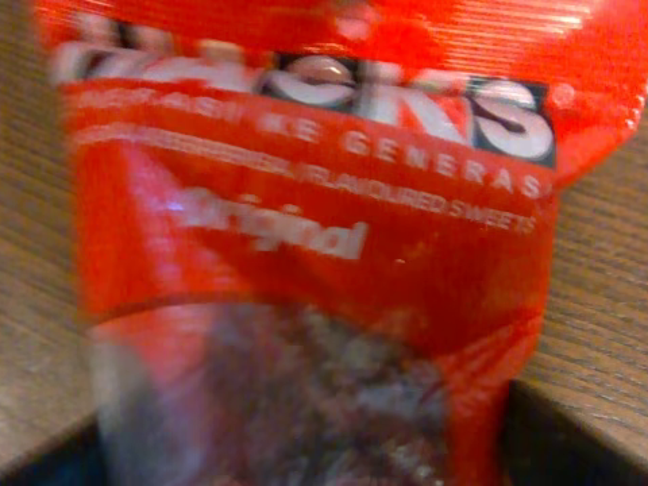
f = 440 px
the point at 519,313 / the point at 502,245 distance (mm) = 16
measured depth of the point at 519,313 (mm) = 95
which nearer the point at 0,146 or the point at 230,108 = point at 230,108
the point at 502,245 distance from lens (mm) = 95
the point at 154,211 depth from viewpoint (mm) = 102
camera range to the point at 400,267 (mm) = 95
